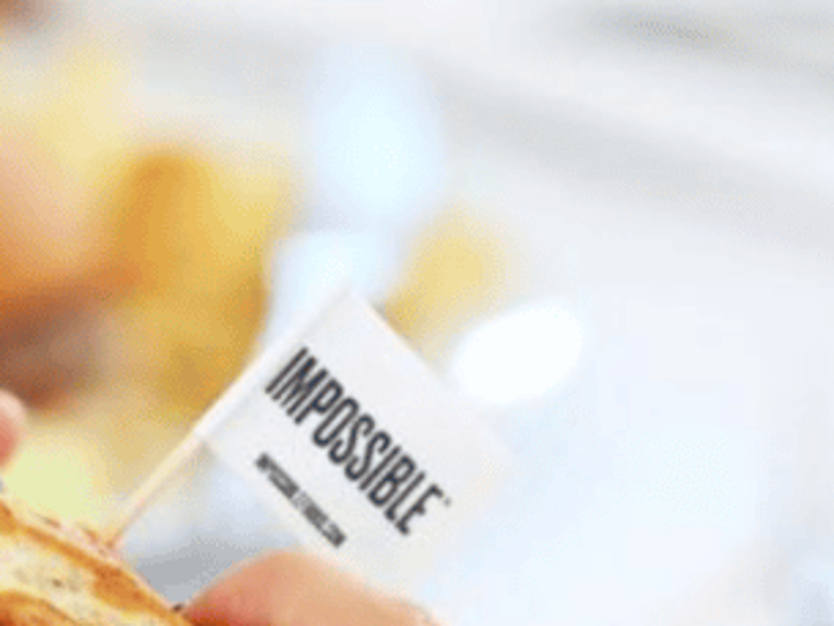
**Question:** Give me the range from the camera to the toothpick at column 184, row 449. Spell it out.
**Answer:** Fifty-five centimetres

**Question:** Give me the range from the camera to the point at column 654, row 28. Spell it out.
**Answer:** One hundred nine centimetres

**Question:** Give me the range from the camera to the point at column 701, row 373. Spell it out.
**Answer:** Ninety-two centimetres

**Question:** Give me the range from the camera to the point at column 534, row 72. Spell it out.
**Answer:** One hundred eight centimetres

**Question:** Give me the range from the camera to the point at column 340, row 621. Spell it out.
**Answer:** Fifty centimetres

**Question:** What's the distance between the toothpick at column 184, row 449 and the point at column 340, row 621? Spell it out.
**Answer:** Five centimetres

